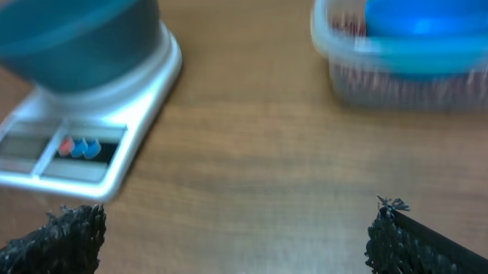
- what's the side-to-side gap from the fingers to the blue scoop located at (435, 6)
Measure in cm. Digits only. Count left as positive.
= -16.0
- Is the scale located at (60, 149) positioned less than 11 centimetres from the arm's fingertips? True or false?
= False.
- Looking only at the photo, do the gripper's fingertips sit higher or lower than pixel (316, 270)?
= Higher.
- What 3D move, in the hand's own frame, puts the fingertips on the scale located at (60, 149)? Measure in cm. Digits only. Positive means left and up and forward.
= (16.1, -5.4, 13.7)
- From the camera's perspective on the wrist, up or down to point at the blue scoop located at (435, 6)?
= up
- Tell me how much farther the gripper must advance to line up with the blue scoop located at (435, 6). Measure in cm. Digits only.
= 17.4
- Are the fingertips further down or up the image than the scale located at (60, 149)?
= Down.
